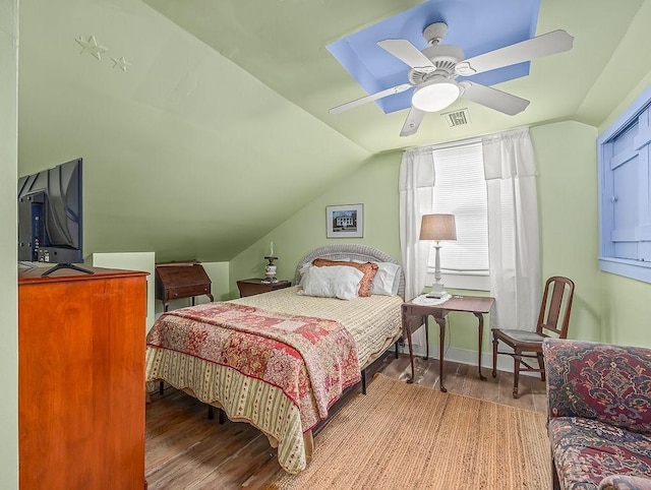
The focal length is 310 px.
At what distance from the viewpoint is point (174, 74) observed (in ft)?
6.04

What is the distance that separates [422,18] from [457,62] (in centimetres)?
33

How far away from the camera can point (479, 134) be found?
10.4 ft

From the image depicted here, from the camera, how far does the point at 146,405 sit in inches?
97.7

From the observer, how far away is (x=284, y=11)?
4.93ft

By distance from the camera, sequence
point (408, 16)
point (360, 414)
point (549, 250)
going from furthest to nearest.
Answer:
point (549, 250)
point (360, 414)
point (408, 16)

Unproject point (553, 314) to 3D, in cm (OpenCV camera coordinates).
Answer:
(196, 60, 270)

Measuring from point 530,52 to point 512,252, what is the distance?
6.77ft

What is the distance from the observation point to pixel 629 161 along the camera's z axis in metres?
2.24

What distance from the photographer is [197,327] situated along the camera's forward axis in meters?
2.24

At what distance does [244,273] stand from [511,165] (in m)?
3.81

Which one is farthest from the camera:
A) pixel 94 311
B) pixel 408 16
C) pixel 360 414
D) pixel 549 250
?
pixel 549 250

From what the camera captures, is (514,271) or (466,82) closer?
(466,82)

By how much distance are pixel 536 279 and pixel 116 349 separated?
10.8 feet

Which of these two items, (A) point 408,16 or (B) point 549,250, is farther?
(B) point 549,250

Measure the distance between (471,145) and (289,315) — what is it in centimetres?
255

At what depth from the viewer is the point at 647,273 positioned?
189 cm

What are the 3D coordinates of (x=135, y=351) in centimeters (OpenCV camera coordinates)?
(-84, 47, 140)

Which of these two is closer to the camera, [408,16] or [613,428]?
[613,428]

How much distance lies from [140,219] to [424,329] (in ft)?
10.2

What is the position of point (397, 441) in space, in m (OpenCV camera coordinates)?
(0.46, 1.26, 2.01)

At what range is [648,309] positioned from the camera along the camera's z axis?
1929 millimetres

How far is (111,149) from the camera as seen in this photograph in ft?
7.08
